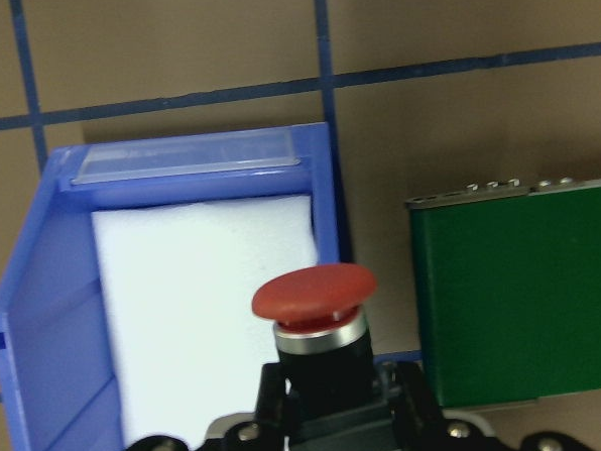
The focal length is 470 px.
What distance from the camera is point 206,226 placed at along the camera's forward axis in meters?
0.365

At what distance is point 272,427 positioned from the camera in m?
0.118

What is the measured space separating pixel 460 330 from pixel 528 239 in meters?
0.080

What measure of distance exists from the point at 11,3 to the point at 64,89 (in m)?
0.076

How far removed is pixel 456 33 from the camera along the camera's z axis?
365mm

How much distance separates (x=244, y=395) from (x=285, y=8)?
12.27 inches

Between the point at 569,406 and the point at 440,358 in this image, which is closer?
the point at 440,358

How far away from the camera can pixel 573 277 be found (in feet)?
1.074

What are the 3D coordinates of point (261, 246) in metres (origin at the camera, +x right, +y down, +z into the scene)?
(-0.030, 0.017, 0.367)

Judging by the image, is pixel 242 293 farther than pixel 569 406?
No

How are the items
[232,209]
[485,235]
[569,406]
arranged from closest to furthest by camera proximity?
[485,235], [232,209], [569,406]

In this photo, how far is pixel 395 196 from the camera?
38.9cm

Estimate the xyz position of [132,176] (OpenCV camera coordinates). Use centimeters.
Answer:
(-11.6, -3.4, 32.5)

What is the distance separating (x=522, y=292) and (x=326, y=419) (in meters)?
0.238

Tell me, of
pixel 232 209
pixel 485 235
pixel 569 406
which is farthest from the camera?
pixel 569 406

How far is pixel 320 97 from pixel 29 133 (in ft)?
0.788

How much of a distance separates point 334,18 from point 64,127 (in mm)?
236

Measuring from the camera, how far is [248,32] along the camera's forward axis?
0.369 meters

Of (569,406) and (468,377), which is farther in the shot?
(569,406)

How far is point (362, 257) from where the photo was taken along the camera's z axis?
39.9 centimetres

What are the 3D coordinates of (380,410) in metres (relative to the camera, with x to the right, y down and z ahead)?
(0.025, 0.057, 0.144)

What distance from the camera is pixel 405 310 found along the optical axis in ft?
1.331

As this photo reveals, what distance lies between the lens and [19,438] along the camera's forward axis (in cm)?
28.0
